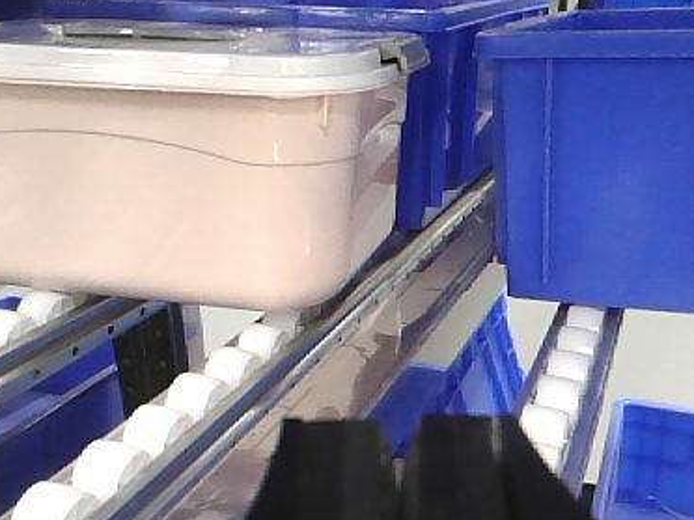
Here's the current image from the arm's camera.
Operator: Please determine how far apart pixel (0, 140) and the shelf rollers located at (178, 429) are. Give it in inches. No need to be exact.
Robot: My estimate is 8in.
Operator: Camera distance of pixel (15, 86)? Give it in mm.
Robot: 504mm or so.
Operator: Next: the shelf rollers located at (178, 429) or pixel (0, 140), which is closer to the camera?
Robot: It's the shelf rollers located at (178, 429).
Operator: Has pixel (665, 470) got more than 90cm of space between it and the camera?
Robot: yes
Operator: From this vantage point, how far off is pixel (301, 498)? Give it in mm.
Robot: Roughly 98mm from the viewpoint.
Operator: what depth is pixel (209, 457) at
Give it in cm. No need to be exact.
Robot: Estimated at 43cm.
